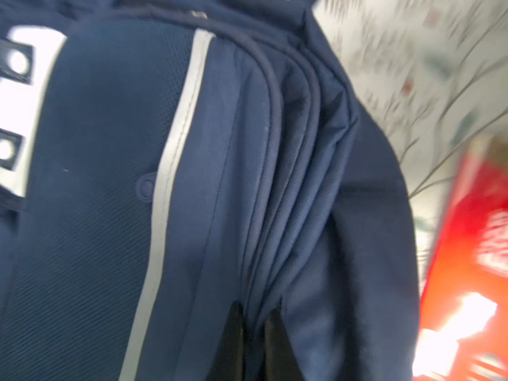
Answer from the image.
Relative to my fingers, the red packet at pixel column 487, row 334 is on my right.
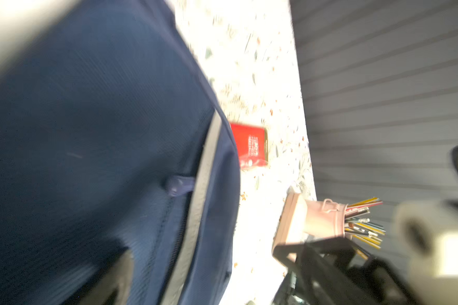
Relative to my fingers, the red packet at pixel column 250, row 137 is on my right.
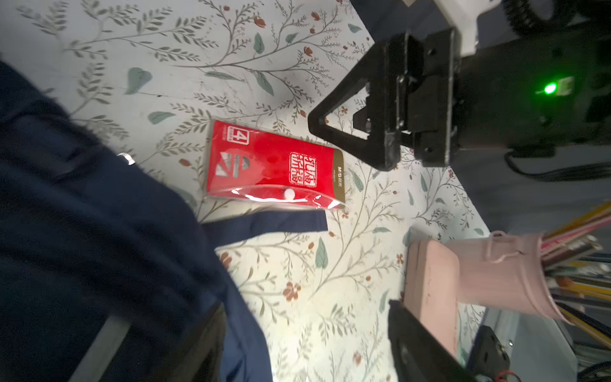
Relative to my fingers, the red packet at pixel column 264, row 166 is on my left.
